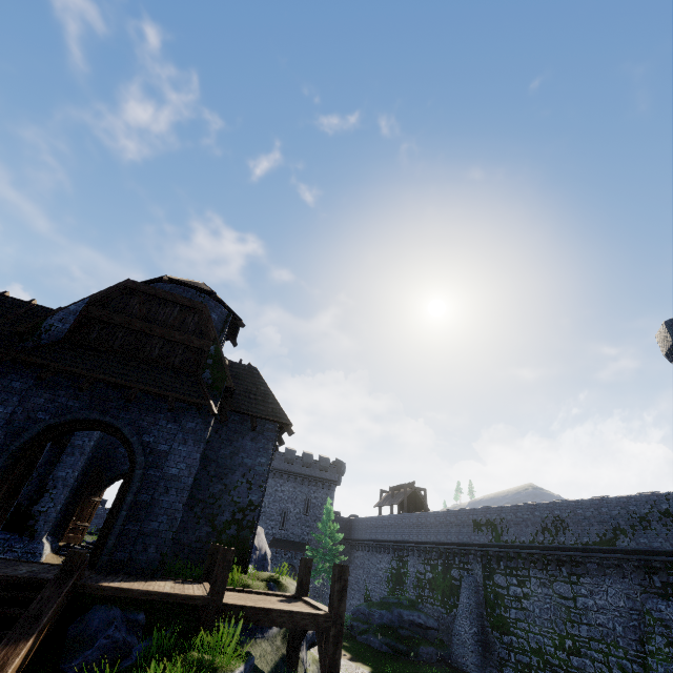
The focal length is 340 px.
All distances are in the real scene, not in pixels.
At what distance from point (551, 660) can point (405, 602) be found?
1123 cm

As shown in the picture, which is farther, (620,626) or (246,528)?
(620,626)

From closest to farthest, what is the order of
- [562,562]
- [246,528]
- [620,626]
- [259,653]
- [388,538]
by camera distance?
[259,653], [246,528], [620,626], [562,562], [388,538]

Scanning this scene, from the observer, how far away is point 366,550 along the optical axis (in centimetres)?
4259

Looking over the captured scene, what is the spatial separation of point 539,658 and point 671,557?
34.8 feet

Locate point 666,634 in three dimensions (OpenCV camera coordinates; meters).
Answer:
(14.76, 13.34, 15.06)

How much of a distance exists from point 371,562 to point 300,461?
1487 cm

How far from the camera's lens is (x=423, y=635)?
84.8ft

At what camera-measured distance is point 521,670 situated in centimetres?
2122

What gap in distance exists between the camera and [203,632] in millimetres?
6598

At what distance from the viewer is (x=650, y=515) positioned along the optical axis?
1725 centimetres

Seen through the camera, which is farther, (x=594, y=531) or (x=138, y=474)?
(x=594, y=531)

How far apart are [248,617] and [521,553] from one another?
23.1m

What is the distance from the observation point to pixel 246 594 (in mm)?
9914

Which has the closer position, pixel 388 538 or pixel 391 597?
pixel 391 597

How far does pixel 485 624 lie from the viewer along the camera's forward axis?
80.2 ft

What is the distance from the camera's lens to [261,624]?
7609mm

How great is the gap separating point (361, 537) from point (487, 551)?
21798 millimetres

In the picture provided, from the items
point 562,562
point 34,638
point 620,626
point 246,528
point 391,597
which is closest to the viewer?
point 34,638

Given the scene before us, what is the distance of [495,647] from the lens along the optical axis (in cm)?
2319

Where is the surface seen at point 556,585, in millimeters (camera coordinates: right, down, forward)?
(13626, 15382, 20812)

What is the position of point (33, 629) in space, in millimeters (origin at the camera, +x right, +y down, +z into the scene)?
(-4980, 4807, 5523)

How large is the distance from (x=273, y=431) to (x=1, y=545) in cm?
1189
